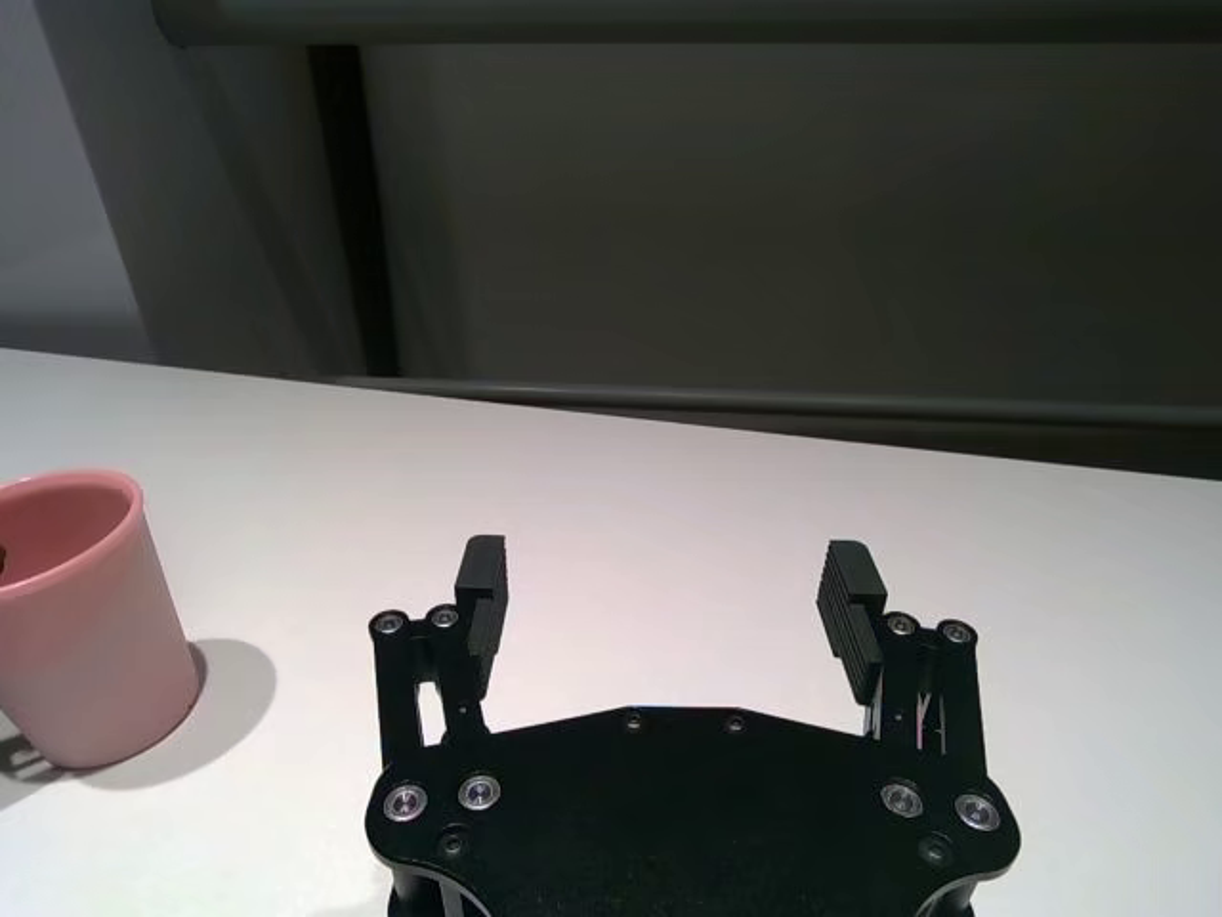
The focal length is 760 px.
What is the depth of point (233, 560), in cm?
35.7
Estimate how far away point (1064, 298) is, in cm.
86.0
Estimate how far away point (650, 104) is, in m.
0.801
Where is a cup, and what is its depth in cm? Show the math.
Location: (100, 679)
Opposite edges: (100, 472), (100, 765)
Apparent span = 765 - 472 = 293 px
Physical span ≈ 10.0 cm
Depth = focal length * physical span / apparent span = 760 * 10.0 / 293 = 25.9 cm
